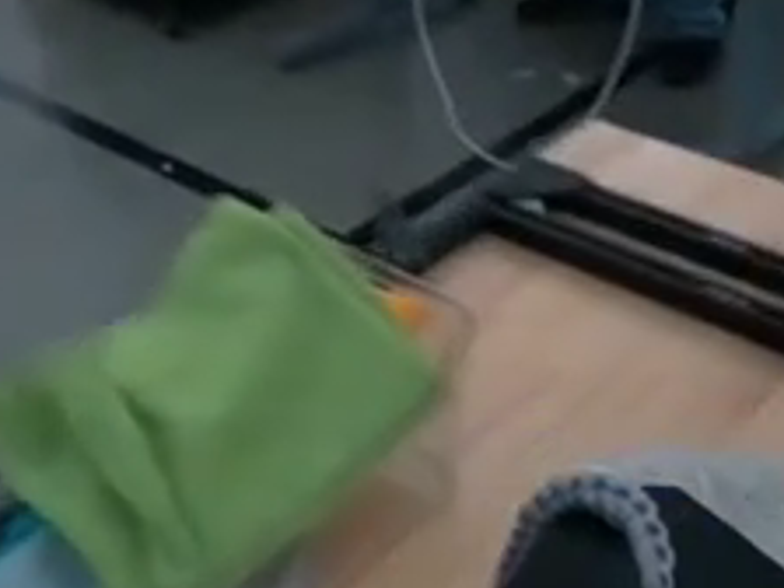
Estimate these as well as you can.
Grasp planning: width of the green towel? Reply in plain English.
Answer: Approximately 0.189 m.
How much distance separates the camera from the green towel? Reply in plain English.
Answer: Its depth is about 0.528 m.
